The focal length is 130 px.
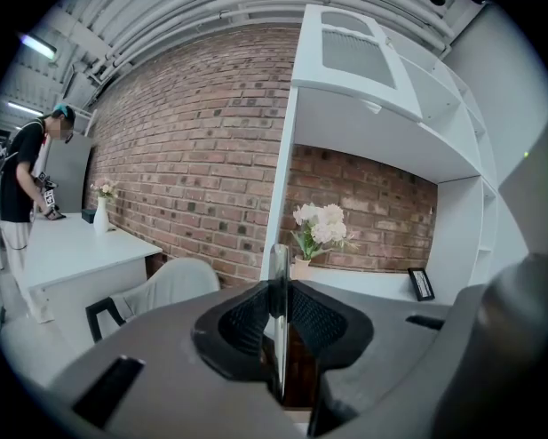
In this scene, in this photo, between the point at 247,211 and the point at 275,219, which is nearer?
the point at 275,219

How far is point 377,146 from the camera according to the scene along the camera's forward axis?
0.319 meters

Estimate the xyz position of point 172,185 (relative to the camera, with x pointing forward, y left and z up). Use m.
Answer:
(0.563, 0.501, 0.166)

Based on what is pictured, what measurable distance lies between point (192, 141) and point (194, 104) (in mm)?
251

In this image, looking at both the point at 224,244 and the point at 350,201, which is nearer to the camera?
the point at 350,201

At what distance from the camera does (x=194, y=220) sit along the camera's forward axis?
55.9cm

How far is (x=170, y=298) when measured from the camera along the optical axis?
0.421 metres

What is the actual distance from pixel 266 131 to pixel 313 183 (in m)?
0.297

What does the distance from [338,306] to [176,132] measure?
0.896 metres

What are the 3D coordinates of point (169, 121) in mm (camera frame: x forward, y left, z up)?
(549, 608, 560)

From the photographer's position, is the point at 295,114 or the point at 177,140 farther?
the point at 177,140

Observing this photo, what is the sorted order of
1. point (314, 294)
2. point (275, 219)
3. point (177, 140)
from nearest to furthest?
point (314, 294), point (275, 219), point (177, 140)

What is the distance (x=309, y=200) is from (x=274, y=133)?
0.315 metres

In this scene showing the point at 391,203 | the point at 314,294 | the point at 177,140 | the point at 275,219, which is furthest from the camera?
the point at 177,140

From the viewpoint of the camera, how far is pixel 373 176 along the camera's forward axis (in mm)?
472

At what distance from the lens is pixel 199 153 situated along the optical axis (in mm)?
539

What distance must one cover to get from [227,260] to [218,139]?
1.791ft

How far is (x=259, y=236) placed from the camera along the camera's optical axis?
21.06 inches

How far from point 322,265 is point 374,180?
1.368 ft

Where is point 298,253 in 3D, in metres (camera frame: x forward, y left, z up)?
(0.521, -0.099, -0.137)

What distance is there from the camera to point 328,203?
0.499 m

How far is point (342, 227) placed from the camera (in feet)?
0.899

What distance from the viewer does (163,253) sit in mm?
592
